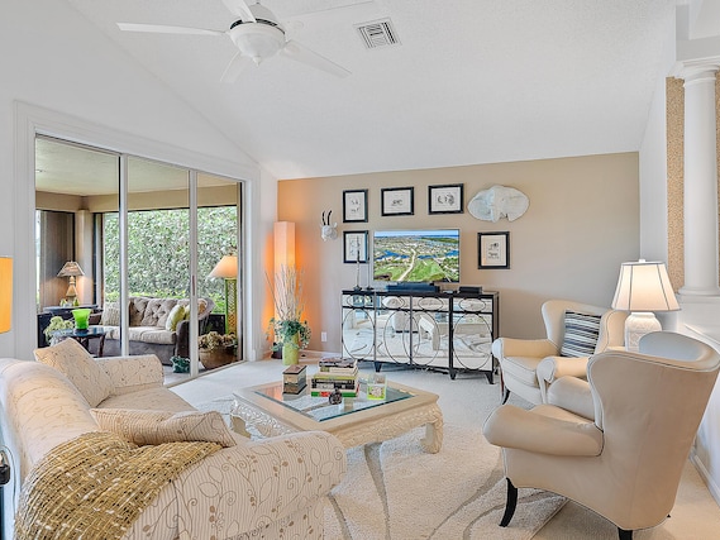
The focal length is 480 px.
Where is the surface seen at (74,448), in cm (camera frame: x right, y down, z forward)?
(-74, 46, 122)

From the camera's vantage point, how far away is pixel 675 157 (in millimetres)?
3365

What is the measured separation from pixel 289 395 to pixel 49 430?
1630mm

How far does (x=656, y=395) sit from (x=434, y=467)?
141 cm

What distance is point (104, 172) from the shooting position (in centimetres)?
409

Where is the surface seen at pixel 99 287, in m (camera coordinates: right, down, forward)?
(-2.25, 0.15, 4.10)

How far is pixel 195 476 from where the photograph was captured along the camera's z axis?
47.5 inches

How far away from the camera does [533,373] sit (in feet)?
11.3

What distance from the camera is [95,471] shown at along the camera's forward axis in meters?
1.14

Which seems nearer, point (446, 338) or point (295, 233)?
point (446, 338)

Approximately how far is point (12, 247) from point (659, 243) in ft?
15.4

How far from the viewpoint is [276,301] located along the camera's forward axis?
601cm

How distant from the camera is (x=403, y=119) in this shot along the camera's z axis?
4617mm

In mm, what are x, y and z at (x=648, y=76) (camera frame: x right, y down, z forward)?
(2210, -1484, 3707)

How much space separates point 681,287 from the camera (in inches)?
129

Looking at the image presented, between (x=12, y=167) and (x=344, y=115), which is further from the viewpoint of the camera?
(x=344, y=115)

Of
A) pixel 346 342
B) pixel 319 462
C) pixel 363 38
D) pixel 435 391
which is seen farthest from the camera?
pixel 346 342

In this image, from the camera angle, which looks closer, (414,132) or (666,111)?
(666,111)

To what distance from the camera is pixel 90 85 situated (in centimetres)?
377

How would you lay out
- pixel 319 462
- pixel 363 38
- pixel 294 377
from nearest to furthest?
pixel 319 462, pixel 294 377, pixel 363 38

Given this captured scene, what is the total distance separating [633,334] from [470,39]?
7.64 ft

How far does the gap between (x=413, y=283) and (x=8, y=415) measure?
404 cm

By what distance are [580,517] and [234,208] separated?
456 cm
